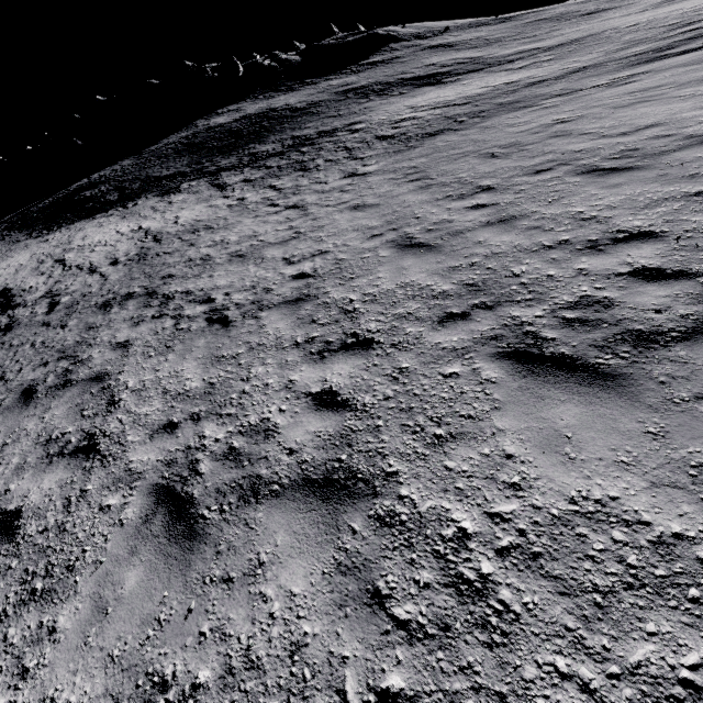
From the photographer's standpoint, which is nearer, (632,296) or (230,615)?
(230,615)

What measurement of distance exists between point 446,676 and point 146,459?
3901mm

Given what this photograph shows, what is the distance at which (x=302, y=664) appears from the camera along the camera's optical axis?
7.43 ft

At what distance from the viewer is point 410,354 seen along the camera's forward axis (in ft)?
14.4

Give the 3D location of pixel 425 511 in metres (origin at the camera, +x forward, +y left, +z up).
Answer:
(2.79, -0.59, -1.27)

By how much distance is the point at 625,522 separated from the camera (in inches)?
91.6

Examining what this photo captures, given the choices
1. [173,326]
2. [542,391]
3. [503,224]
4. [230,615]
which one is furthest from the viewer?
[173,326]

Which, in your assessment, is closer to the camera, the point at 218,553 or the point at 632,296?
the point at 218,553

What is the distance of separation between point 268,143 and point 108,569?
31854mm

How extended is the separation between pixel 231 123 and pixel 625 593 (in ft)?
153

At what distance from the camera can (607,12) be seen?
136 ft

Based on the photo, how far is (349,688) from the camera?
2.10 metres

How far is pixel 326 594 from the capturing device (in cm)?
254

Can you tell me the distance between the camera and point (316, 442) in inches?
146

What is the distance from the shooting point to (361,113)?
27781mm

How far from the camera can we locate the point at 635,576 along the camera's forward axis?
2102 mm

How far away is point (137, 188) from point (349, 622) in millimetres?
36224

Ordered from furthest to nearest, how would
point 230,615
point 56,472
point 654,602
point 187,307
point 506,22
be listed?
point 506,22 → point 187,307 → point 56,472 → point 230,615 → point 654,602

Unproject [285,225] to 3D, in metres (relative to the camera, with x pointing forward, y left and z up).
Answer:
(11.44, 2.16, 4.09)

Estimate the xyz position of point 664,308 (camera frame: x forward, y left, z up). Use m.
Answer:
(3.69, -3.28, 0.45)

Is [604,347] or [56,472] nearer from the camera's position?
[604,347]

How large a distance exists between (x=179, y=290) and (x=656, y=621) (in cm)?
1024

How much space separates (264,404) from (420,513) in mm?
2447
